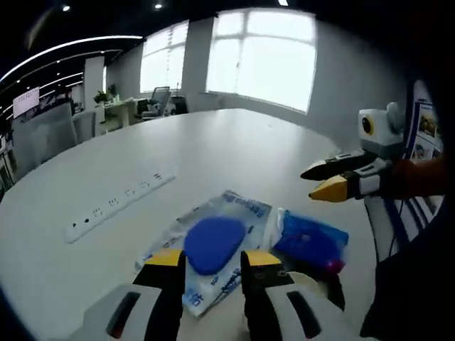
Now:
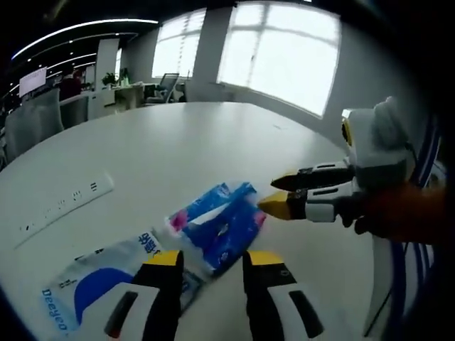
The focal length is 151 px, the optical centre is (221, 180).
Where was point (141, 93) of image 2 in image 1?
[134, 108]
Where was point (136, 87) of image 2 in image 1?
[127, 103]
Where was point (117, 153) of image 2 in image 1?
[161, 153]
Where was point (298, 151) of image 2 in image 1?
[294, 142]
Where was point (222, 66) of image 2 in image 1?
[210, 75]
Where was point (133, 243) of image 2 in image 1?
[217, 199]
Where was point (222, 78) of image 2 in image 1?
[211, 87]
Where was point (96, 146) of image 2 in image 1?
[133, 150]
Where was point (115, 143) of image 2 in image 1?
[153, 146]
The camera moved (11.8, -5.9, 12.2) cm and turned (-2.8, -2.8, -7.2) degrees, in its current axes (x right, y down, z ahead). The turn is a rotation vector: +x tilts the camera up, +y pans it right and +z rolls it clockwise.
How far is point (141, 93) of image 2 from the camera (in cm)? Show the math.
In image 1: (134, 108)
Lens distortion: too large to triangulate
Estimated depth ≈ 247.4 cm
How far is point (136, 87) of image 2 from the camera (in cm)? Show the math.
In image 1: (127, 103)
Lens distortion: too large to triangulate
Estimated depth ≈ 238.7 cm
